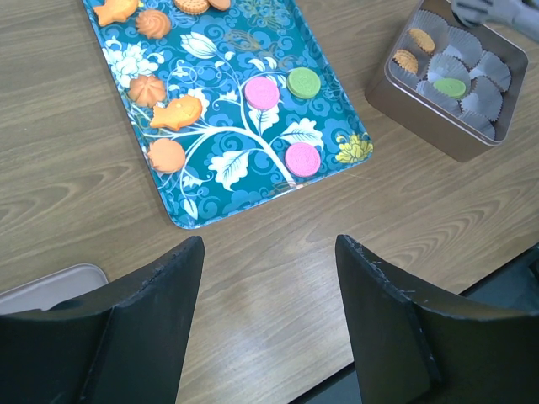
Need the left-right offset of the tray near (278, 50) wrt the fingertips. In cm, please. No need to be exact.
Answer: right by 1 cm
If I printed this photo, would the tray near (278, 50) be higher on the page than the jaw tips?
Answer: yes
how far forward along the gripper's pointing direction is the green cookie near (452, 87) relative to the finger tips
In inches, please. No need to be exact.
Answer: 14 in
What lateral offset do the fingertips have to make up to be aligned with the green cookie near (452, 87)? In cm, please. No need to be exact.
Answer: right by 26 cm
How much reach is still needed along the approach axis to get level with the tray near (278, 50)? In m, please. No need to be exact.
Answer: 0.36 m
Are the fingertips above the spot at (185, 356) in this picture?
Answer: yes
